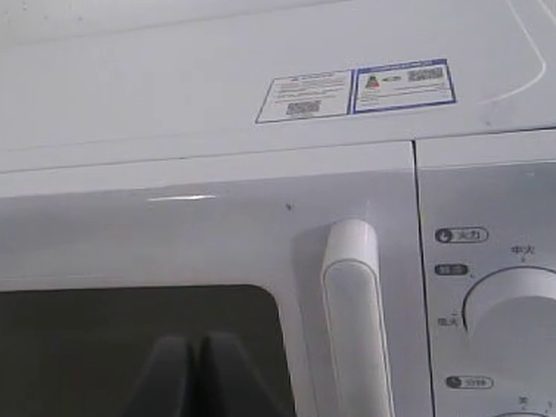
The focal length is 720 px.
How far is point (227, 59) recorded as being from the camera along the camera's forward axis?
19.00 inches

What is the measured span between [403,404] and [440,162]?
0.394ft

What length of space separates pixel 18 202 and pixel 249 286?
0.369 feet

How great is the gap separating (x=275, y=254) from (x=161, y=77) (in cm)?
20.0

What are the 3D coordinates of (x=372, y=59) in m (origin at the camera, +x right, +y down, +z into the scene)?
(0.054, -0.086, 0.424)

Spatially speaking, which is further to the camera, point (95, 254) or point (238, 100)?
point (238, 100)

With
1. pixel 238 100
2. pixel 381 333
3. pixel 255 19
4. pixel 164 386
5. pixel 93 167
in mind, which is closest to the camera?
pixel 164 386

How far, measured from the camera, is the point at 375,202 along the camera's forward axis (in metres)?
0.296

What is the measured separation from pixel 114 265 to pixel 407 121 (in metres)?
0.148

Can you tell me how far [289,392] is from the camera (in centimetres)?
35.4

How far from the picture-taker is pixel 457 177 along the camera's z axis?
0.939ft

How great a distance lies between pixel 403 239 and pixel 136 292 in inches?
4.98

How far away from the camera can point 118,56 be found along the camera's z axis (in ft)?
1.800

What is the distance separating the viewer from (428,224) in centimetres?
29.6

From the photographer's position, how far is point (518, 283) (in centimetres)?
29.4

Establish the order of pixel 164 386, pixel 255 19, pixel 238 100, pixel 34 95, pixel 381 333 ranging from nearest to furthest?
pixel 164 386
pixel 381 333
pixel 238 100
pixel 34 95
pixel 255 19

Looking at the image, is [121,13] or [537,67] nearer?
[537,67]

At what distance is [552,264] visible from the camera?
296mm

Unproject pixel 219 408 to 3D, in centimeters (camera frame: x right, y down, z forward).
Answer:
(-0.8, 2.5, 9.3)

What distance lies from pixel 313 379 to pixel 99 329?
0.353ft

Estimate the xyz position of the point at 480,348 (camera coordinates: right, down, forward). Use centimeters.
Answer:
(8.0, 5.6, 30.5)

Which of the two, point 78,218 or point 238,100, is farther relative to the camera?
point 238,100

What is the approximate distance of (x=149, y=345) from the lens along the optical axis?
358mm
